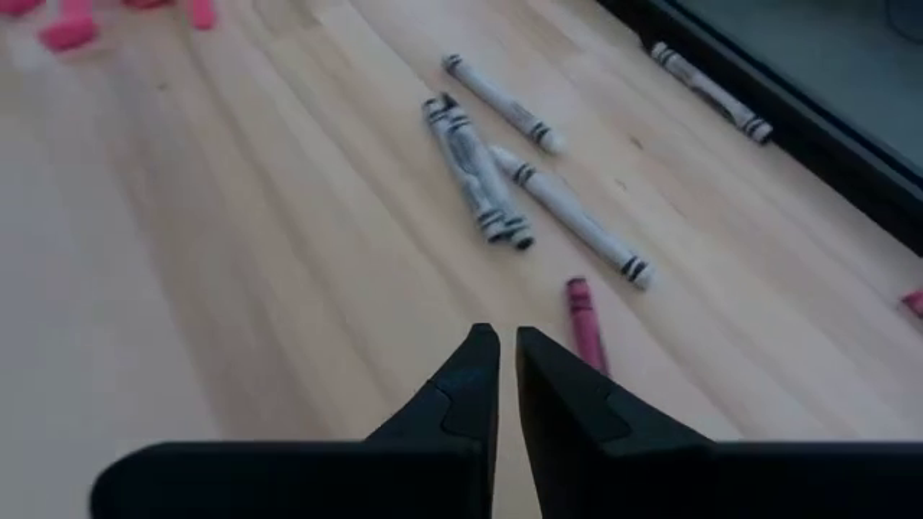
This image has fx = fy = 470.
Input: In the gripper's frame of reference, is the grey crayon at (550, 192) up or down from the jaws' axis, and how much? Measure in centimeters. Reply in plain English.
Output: To bring the jaws onto the grey crayon at (550, 192) vertically in the wrist view, the gripper should travel 1.4cm up.
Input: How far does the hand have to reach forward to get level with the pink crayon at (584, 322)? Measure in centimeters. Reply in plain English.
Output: Along the tool axis, the pink crayon at (584, 322) sits beyond the tool tip by 5.8cm.
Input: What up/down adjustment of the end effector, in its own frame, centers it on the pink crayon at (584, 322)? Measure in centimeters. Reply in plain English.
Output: In the end effector's frame, the vertical correction needed to align with the pink crayon at (584, 322) is 2.5cm down.
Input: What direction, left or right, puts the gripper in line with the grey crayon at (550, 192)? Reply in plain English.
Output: In the photo, the grey crayon at (550, 192) is found to the right of the gripper.
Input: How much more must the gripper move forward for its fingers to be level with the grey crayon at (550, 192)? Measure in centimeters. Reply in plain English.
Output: In the pointing direction, the distance still to close between the jaws and the grey crayon at (550, 192) is 10.2cm.
